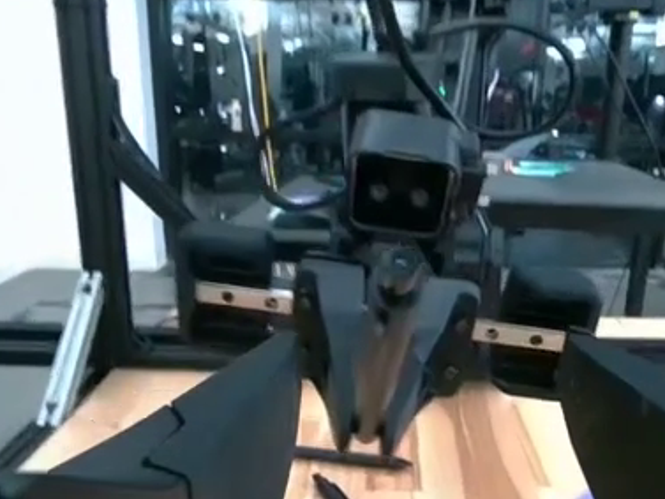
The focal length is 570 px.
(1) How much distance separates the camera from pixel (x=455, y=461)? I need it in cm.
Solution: 46.0 cm
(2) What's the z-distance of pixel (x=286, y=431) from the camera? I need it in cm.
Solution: 8.9 cm
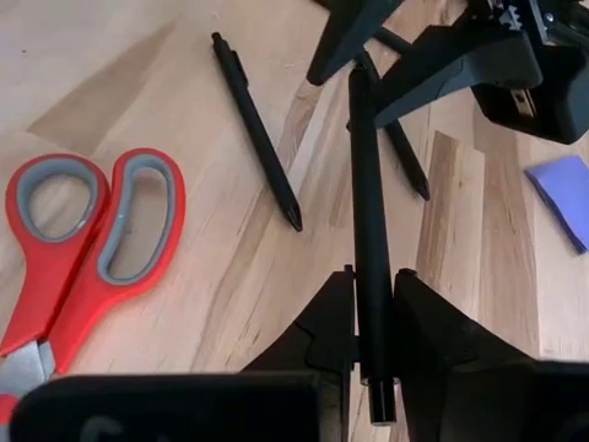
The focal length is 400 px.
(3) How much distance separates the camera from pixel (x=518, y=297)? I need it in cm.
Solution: 23.7 cm
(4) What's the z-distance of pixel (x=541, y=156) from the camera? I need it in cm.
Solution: 31.2 cm
